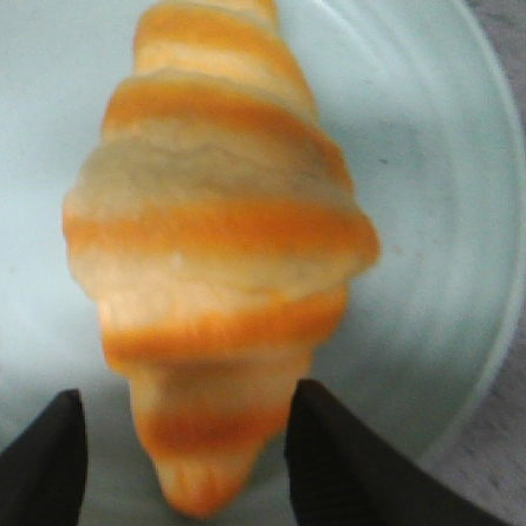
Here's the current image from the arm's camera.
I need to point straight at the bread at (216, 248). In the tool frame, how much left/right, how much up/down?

Right 0.5 centimeters, up 3.1 centimeters.

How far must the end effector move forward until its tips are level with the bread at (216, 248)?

2.2 centimeters.

